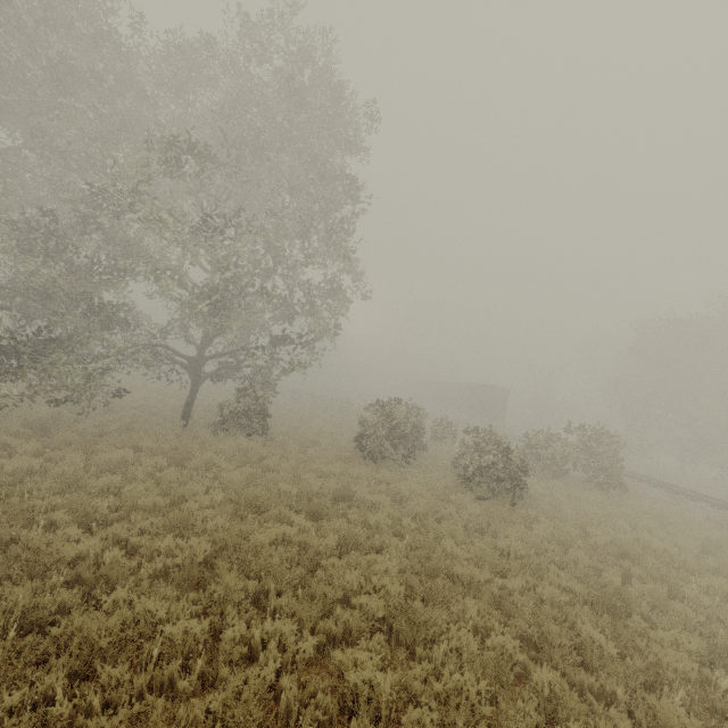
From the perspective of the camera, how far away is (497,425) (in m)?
33.8

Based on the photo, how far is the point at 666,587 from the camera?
27.4ft

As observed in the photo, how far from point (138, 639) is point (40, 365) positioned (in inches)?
407

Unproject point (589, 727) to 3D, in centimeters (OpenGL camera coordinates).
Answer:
(265, -426, -427)

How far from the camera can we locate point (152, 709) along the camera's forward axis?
3.89m

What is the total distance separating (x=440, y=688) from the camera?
167 inches

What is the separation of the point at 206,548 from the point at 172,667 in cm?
222

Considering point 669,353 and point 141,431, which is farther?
point 669,353

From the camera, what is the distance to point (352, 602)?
5.77m

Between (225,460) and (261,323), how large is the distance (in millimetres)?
9388

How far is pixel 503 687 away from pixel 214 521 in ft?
19.1

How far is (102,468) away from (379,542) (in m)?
7.78

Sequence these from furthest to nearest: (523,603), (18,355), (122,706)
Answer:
(18,355)
(523,603)
(122,706)

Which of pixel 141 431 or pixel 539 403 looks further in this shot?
pixel 539 403

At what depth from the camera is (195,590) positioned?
19.6 ft

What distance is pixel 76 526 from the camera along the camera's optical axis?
22.6ft

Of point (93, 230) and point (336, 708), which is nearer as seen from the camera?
point (336, 708)

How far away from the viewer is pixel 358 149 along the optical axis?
637 inches

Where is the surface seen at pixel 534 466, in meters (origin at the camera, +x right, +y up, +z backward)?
(9.25, -5.60, -19.80)

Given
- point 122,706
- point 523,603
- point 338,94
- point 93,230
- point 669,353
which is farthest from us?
point 669,353

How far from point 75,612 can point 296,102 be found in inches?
593

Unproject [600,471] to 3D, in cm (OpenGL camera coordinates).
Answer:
(1254, -571, -1934)
